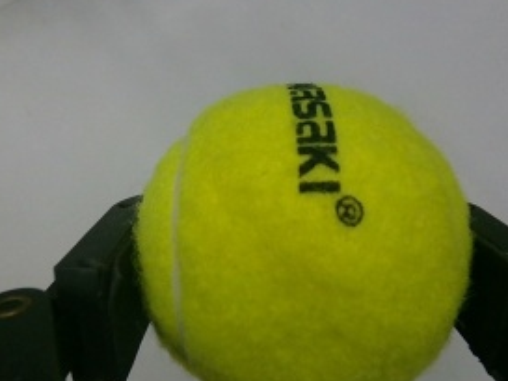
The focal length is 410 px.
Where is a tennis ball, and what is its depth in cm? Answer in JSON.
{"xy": [304, 240], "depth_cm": 6.0}
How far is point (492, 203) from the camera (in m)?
0.221
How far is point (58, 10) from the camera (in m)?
0.251
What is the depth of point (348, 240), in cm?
6.0
